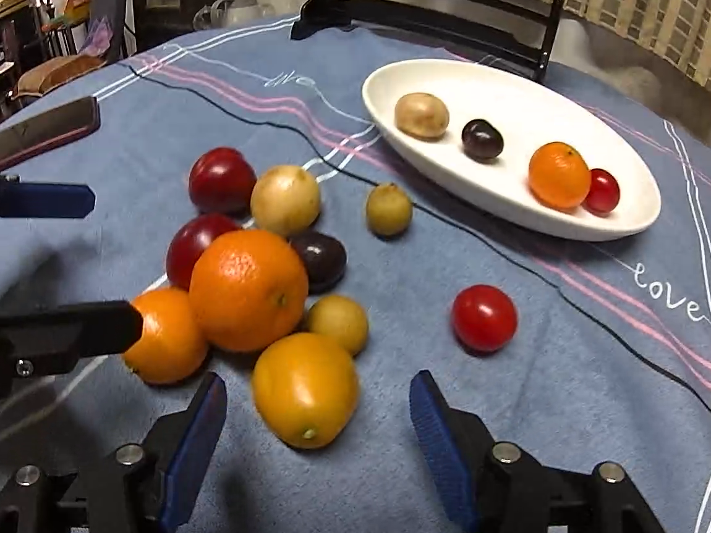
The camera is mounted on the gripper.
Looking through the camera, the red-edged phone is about 11.2 inches away.
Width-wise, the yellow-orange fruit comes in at 1.4 inches.
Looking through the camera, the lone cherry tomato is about 5.8 inches away.
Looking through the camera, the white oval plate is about 12.4 inches away.
